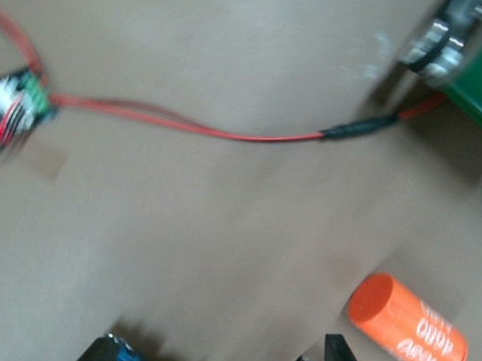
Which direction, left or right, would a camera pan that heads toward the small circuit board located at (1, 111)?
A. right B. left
B.
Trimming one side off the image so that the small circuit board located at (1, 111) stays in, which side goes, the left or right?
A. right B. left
A.
